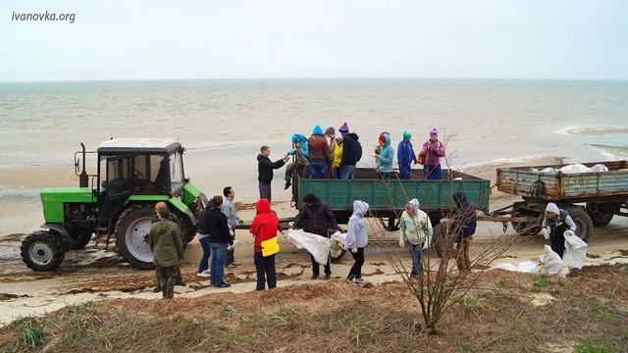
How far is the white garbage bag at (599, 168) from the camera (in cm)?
1164.8
